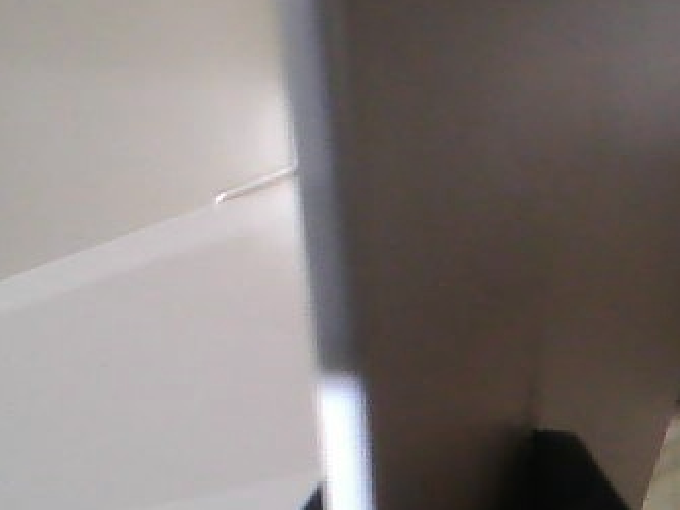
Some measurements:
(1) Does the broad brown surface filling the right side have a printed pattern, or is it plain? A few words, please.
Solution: Plain, no printed pattern
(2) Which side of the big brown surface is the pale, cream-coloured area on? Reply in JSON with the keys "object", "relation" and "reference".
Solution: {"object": "pale cream-coloured area", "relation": "to the left of", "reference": "big brown surface"}
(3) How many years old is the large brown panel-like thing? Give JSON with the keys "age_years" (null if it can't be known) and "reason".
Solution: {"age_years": null, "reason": "The photo doesn't show when it was made, so its age can't be told."}
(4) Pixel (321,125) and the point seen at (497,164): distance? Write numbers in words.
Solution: Three centimetres
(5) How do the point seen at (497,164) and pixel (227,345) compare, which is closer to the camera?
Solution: The point seen at (497,164)
